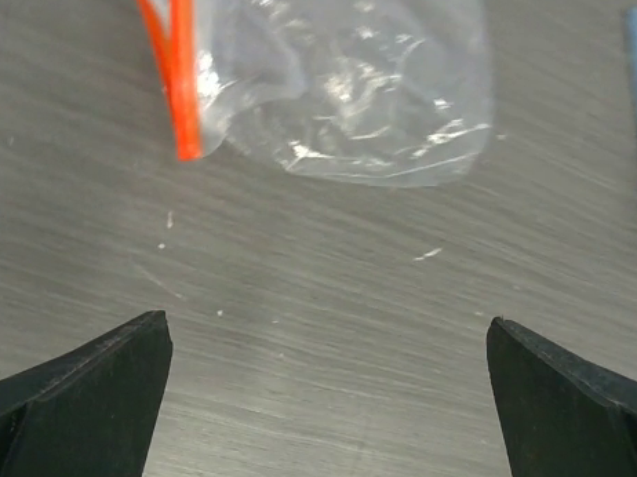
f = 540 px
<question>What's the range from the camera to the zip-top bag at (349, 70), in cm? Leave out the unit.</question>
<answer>40.5</answer>
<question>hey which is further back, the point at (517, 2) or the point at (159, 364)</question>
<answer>point at (517, 2)</answer>
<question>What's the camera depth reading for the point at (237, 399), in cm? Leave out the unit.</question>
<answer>34.1</answer>
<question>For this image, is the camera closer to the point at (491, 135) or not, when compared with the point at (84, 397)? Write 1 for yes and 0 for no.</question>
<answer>0</answer>
